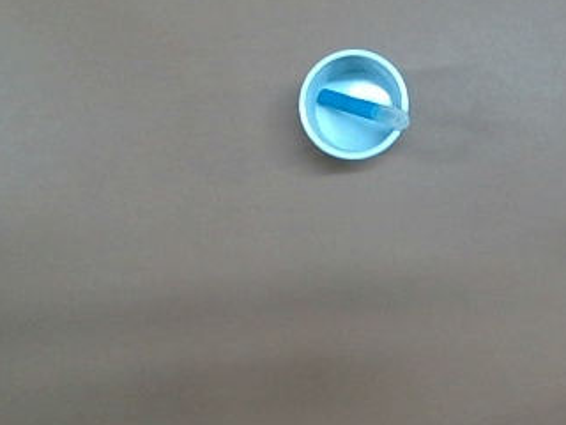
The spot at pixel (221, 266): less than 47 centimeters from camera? nope
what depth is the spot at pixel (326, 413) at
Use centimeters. Around 69 centimeters.
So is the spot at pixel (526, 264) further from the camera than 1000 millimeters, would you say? nope
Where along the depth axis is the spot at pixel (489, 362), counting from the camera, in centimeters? Around 66 centimeters.
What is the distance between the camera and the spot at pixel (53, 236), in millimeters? I'd say 718 millimeters.
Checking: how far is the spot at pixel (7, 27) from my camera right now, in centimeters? Roughly 71 centimeters from the viewpoint.
